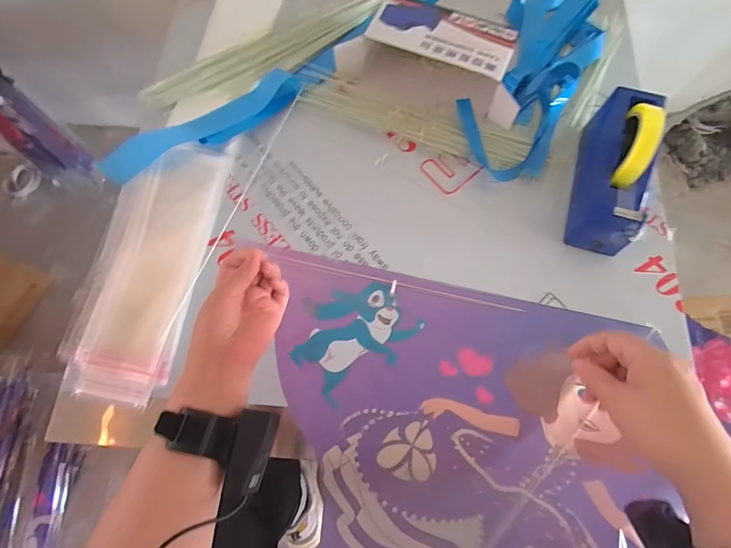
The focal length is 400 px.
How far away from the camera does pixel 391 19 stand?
0.587 meters

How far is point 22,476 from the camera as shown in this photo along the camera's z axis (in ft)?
2.810

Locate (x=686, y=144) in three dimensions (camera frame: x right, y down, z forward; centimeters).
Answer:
(86.9, -35.0, 106.3)

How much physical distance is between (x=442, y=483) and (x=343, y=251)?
31.1cm

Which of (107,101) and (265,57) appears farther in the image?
(107,101)

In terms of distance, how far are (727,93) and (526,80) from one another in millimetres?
690

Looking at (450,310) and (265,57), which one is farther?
(265,57)

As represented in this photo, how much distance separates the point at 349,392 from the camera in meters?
0.501

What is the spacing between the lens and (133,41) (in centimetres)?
106.5

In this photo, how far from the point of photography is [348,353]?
0.514m

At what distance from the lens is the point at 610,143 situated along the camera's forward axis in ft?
1.699

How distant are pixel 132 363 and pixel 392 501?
13.83 inches

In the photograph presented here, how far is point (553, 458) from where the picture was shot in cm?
45.6

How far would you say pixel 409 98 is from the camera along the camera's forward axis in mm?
666

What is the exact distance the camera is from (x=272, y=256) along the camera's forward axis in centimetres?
54.9

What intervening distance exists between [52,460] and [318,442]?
72.9cm

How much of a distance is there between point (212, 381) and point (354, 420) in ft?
0.625

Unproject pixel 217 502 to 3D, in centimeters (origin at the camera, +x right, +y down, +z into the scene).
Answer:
(-12.9, 19.9, 35.7)

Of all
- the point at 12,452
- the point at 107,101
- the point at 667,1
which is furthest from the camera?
the point at 107,101

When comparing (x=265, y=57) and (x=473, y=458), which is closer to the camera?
(x=473, y=458)

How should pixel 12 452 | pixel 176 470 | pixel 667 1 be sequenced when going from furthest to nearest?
pixel 12 452 > pixel 667 1 > pixel 176 470

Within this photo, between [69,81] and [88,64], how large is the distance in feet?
0.218

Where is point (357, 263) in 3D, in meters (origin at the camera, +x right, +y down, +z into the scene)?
(-0.011, -0.015, 0.556)
